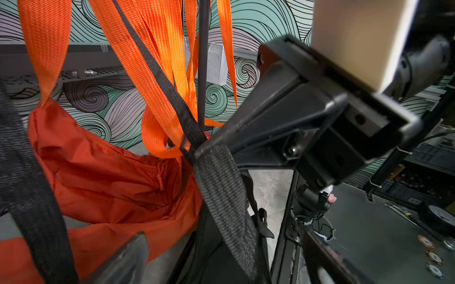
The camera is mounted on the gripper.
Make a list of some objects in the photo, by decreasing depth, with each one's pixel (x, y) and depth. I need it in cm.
1. black metal pole: [276, 267]; 41.5 cm
2. orange strap: [160, 122]; 19.7 cm
3. orange strap: [45, 24]; 15.9 cm

